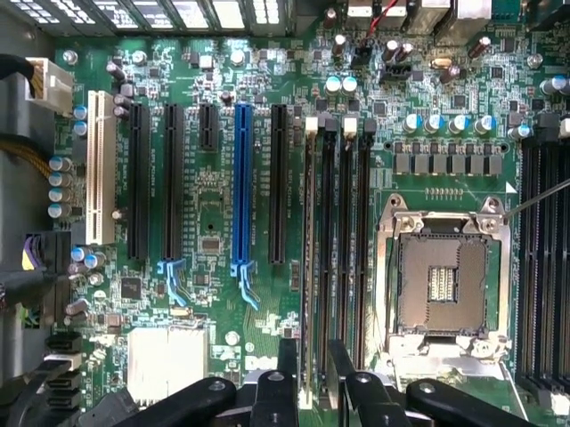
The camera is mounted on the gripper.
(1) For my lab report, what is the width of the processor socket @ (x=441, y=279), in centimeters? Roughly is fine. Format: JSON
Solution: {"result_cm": 5}
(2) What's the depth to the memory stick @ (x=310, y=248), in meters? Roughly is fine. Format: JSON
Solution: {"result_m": 0.20}
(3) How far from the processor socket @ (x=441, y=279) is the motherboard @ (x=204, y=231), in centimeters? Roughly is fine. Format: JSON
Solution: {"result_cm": 14}
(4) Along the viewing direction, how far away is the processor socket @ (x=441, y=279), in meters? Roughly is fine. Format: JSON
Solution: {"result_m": 0.20}
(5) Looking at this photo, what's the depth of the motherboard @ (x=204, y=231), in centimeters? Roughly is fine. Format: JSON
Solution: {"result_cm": 21}
